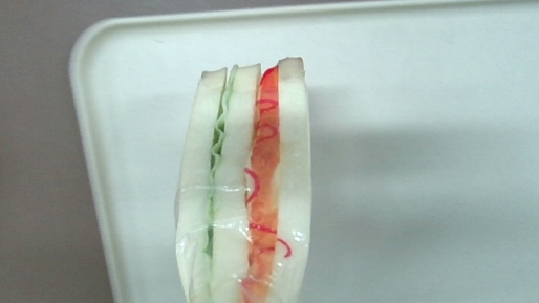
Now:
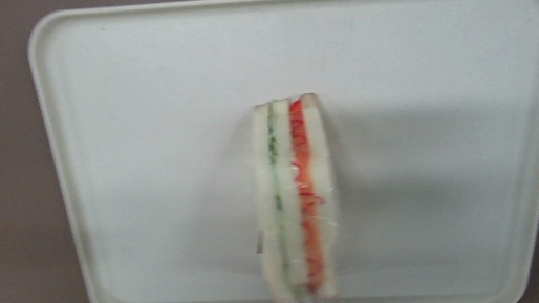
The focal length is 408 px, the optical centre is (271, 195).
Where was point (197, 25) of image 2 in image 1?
[270, 37]
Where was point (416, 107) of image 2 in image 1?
[518, 131]
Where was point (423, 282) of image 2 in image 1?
out of view
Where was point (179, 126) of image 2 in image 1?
hidden
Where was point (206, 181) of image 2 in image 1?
hidden
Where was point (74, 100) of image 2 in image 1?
[121, 121]
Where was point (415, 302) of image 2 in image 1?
out of view
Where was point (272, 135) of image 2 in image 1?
moved
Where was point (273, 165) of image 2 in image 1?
moved
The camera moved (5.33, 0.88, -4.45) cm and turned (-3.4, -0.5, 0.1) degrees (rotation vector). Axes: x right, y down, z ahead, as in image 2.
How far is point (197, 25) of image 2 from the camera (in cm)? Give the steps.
Same point in image 1: (270, 37)
Lens distortion: small
Without the rotation = (270, 37) rotated by (3.4, 0.5, -0.1) degrees = (273, 8)
Disparity in x = 273 − 197 = 76 px
Pixels from centre = 273 − 271 = 2 px
Depth = (focal length × move right − pixels from centre × move ahead) ÷ disparity = (408 × 5.33 − 2 × (-4.45)) ÷ 76 = (2174.64 − (-8.9)) ÷ 76 = 2183.54 ÷ 76 = 28.7 cm
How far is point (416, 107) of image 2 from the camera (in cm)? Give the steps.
Same point in image 1: (518, 131)
Lens distortion: small
Without the rotation = (518, 131) rotated by (3.4, 0.5, -0.1) degrees = (526, 105)
Disparity in x = 526 − 416 = 110 px
Pixels from centre = 526 − 271 = 255 px
Depth = (focal length × move right − pixels from centre × move ahead) ÷ disparity = (408 × 5.33 − 255 × (-4.45)) ÷ 110 = (2174.64 − (-1134.75)) ÷ 110 = 3309.39 ÷ 110 = 30.1 cm
